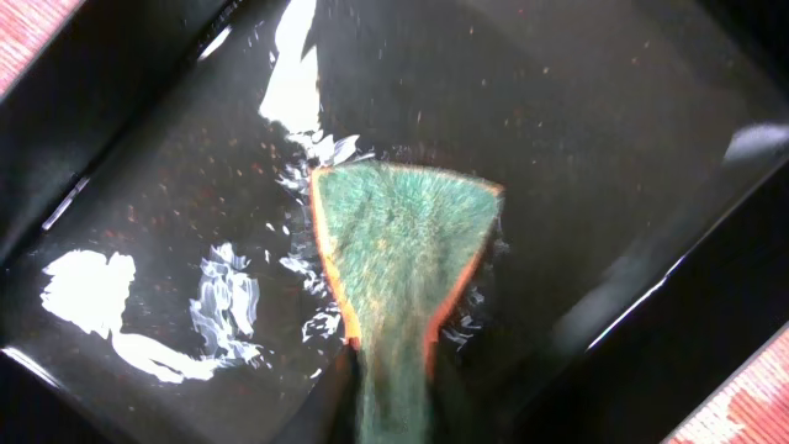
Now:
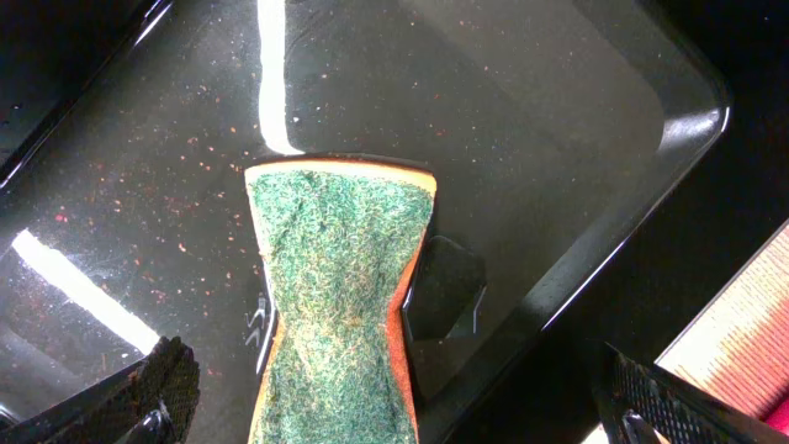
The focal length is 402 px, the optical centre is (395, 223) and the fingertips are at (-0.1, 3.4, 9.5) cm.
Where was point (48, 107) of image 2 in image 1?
[115, 127]
